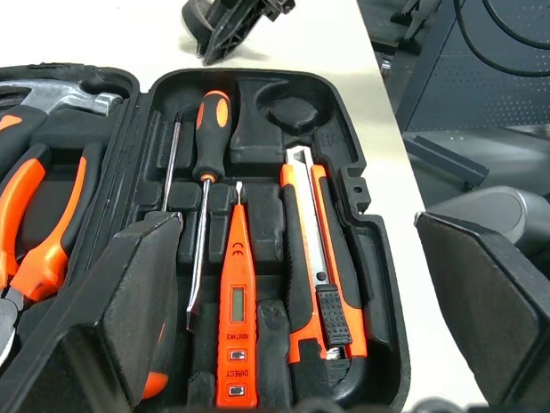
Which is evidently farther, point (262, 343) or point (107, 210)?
point (107, 210)

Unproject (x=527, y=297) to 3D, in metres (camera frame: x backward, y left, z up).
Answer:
(-0.061, -0.044, -0.016)

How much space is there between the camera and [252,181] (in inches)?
9.00

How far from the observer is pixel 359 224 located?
0.196 metres

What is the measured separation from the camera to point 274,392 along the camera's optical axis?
5.60 inches

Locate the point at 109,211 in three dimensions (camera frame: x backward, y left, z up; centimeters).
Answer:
(-18.5, 8.7, -0.3)

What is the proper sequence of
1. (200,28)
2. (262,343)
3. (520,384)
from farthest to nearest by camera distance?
(200,28)
(262,343)
(520,384)

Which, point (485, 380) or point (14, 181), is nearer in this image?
point (485, 380)

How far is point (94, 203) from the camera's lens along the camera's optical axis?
0.613ft

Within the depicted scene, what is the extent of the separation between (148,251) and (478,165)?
120.0cm

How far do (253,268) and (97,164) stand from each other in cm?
11.3

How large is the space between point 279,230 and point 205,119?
10.0 cm

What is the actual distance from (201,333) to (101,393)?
103 mm

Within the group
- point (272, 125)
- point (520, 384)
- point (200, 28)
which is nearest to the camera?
point (520, 384)

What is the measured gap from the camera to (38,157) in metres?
0.209

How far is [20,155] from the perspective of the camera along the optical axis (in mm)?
212

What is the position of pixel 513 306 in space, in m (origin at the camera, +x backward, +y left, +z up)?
(-0.064, -0.044, -0.018)

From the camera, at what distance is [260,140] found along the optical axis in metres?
0.233

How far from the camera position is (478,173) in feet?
3.466

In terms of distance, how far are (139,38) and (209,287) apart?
0.252 meters

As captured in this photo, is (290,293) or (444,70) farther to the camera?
(444,70)

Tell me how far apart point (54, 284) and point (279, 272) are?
0.361 ft

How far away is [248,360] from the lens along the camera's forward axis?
15.0cm
